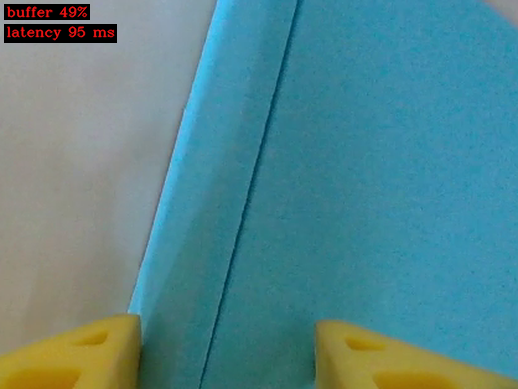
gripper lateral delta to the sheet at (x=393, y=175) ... Right 4 cm
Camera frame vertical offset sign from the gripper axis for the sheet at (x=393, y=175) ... Up
